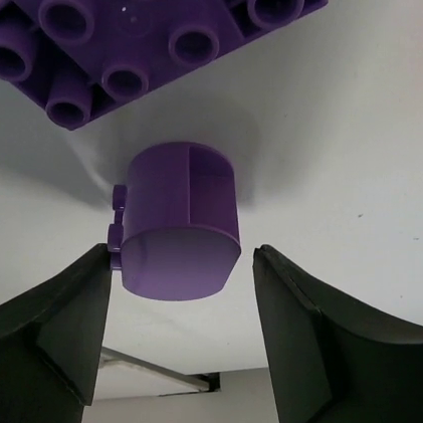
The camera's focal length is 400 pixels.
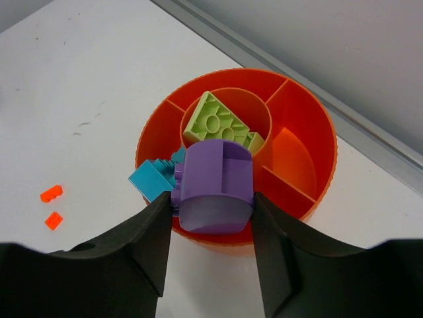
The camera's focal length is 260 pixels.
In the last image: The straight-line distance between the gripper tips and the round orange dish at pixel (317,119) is 0.11 m.
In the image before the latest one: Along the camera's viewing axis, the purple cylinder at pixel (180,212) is 0.11 m out.
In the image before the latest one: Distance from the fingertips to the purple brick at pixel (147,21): 0.09 m.
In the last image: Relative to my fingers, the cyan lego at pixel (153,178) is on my left.
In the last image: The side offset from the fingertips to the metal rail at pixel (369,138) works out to 0.18 m to the right.
